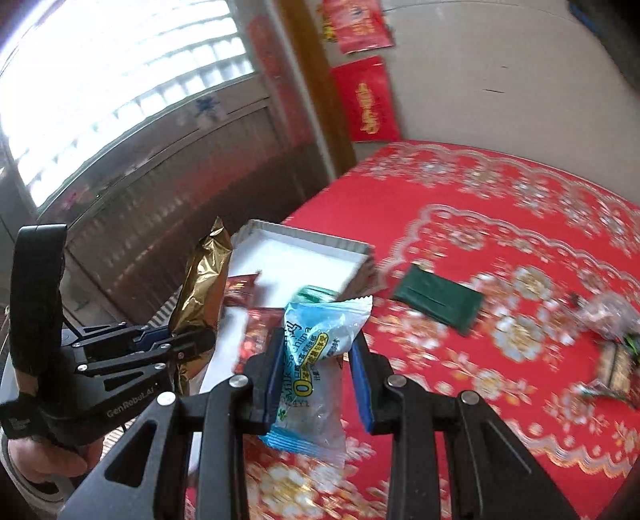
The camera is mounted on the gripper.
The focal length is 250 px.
Estimate the camera's range to the gold packet at column 204, row 275. I need it in metres.
Answer:
0.181 metres.
Between the point at column 362, row 463 and the dark green flat packet at column 438, row 299, what's the distance? I need it in metres.
Answer:
0.168 metres.
closer to camera: the dark green flat packet at column 438, row 299 or the light blue snack packet at column 316, row 344?
Answer:
The light blue snack packet.
which of the point at column 385, row 473 and the point at column 361, row 266 does the camera see from farther away
Answer:
The point at column 361, row 266.
The point at column 249, row 236 is how far from the red tablecloth at column 520, row 239? I need it in metres.
Answer:
0.414 metres.
